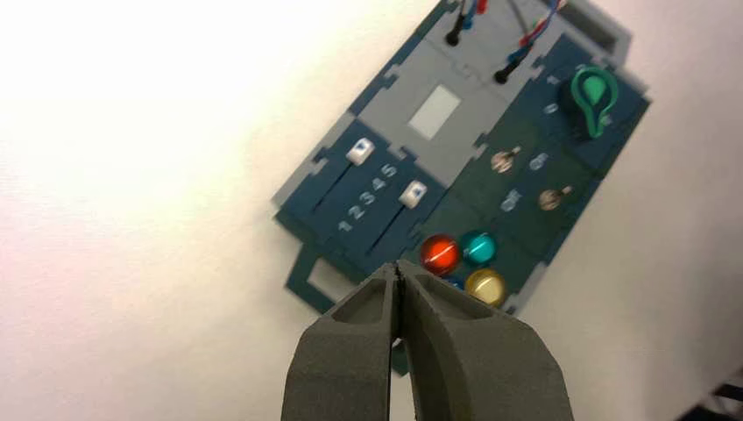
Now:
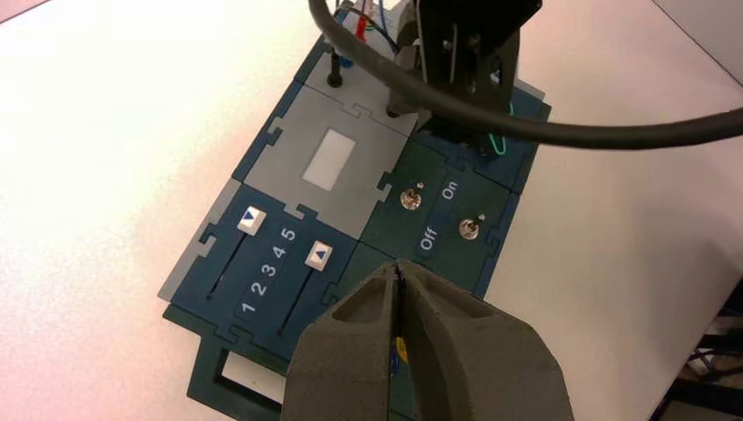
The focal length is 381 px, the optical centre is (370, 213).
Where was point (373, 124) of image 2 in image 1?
[480, 86]
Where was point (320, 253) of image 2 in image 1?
[416, 192]
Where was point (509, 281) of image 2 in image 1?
[566, 261]
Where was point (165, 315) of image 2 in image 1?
[275, 218]
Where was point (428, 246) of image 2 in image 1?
[508, 208]
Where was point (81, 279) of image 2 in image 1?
[193, 177]
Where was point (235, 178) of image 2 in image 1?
[351, 111]
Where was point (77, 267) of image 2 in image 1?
[192, 166]
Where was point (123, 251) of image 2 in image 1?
[231, 161]
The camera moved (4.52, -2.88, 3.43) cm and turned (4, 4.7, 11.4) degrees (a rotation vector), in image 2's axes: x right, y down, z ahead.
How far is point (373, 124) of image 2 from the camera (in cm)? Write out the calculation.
Same point in image 1: (480, 86)
Lens distortion: small
Without the rotation = (480, 86) rotated by (-4, -4.7, -11.4) degrees = (422, 101)
Parallax in x = 422 - 373 = 49 px
Pixels from centre = 422 - 370 = 52 px
Depth = (focal length * move right - pixels from centre * move ahead) / parallax = (381 * 4.52 - 52 * 3.43) / 49 = (1722.12 - 178.36) / 49 = 1543.76 / 49 = 31.5 cm
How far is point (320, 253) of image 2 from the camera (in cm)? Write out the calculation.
Same point in image 1: (416, 192)
Lens distortion: small
Without the rotation = (416, 192) rotated by (-4, -4.7, -11.4) degrees = (382, 213)
Parallax in x = 382 - 320 = 62 px
Pixels from centre = 382 - 370 = 12 px
Depth = (focal length * move right - pixels from centre * move ahead) / parallax = (381 * 4.52 - 12 * 3.43) / 62 = (1722.12 - 41.16) / 62 = 1680.96 / 62 = 27.1 cm
